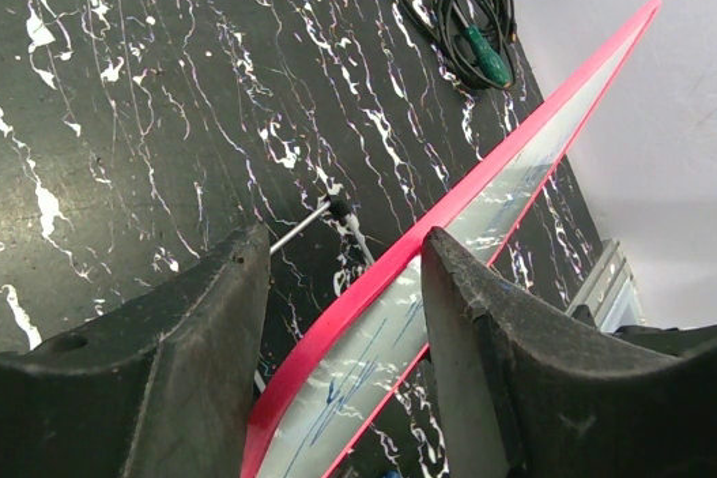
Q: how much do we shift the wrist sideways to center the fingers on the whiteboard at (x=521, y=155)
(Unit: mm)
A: Maybe 62 millimetres to the right.
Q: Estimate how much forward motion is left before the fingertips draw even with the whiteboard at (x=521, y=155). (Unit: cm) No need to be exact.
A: Close to 5 centimetres.
